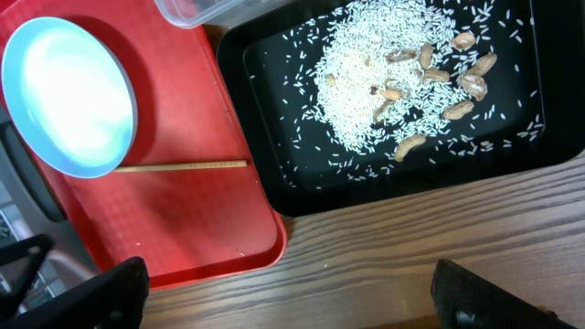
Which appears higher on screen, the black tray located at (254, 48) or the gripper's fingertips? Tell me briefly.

The black tray located at (254, 48) is higher in the frame.

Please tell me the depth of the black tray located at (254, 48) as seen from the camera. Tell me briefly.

Approximately 0.29 meters.

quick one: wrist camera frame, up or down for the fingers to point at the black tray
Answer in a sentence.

Go up to aim at the black tray.

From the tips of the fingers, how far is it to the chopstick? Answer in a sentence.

I'd put it at 0.28 meters.

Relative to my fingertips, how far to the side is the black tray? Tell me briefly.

Maybe 0.04 meters to the left.

